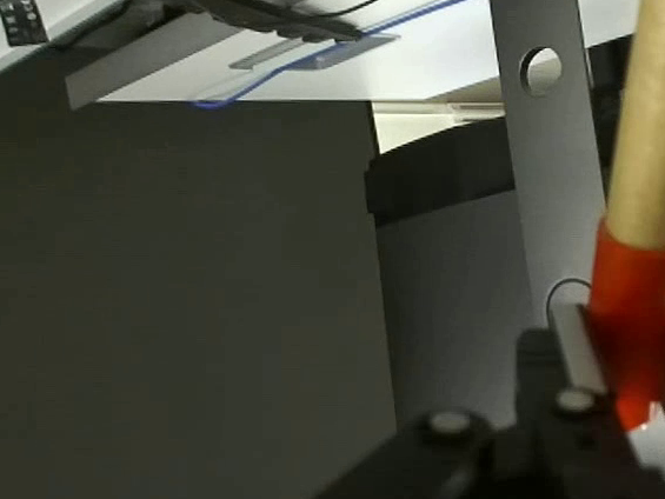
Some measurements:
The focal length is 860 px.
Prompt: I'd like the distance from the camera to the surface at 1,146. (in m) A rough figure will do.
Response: Roughly 1.2 metres

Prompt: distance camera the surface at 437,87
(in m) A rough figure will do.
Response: Roughly 1.5 metres

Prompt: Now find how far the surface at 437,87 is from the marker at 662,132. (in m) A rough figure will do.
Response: Roughly 1.3 metres

